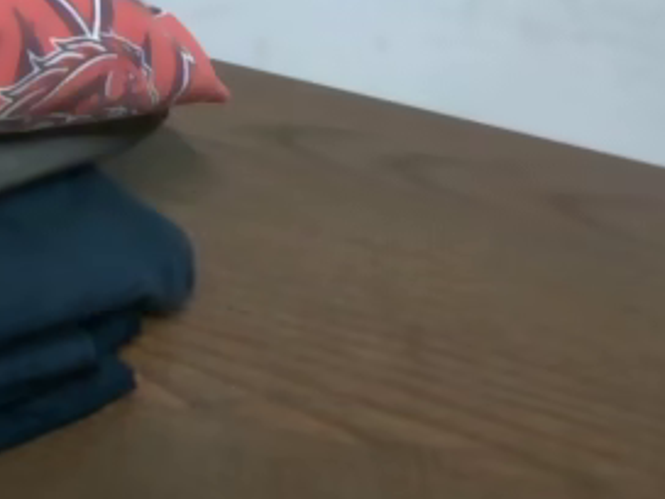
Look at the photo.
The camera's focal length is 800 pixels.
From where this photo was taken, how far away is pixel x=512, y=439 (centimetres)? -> 34.8
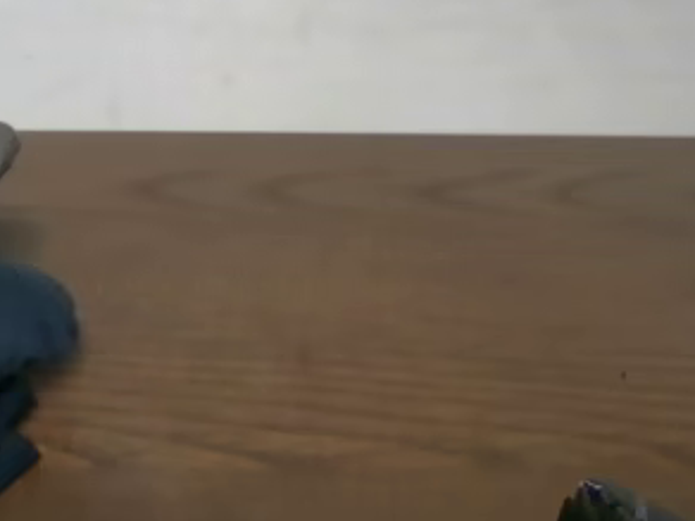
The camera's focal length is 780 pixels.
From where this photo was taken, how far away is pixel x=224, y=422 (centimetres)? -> 33.9
